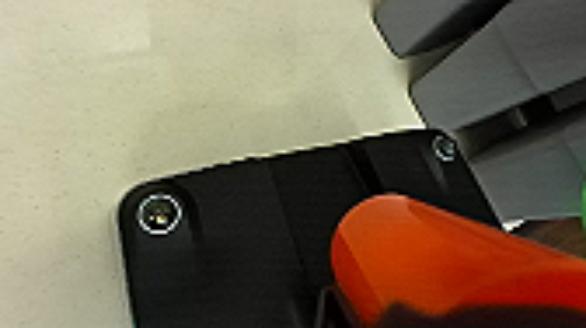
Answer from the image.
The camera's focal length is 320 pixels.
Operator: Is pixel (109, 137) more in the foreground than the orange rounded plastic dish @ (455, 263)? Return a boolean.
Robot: False
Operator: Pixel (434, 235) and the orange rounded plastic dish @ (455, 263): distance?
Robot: 2.5 cm
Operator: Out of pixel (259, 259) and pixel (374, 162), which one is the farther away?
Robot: Pixel (374, 162)
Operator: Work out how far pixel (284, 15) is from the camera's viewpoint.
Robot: 98.5 cm
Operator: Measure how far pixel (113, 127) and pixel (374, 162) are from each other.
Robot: 60.0 cm
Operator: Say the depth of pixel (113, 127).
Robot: 74.3 cm
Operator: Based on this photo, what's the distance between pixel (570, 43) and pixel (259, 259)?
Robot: 85.1 cm
